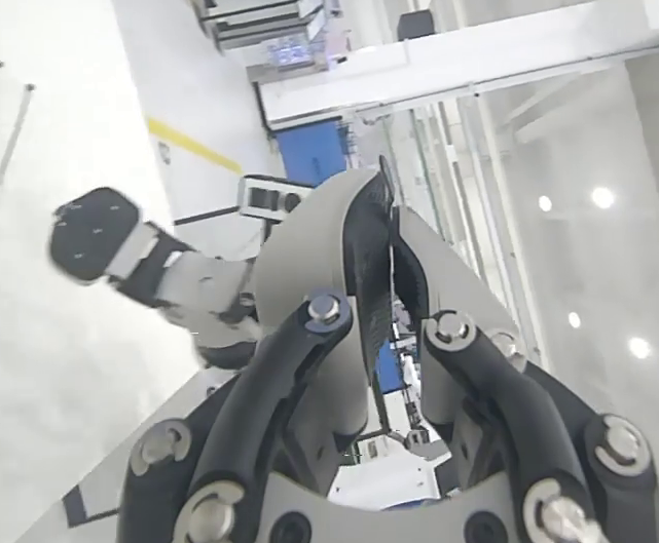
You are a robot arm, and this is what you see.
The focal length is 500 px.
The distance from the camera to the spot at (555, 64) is 3.24 metres.
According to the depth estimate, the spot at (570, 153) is 4.15 metres from the camera.
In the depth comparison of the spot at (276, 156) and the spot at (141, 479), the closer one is the spot at (141, 479).
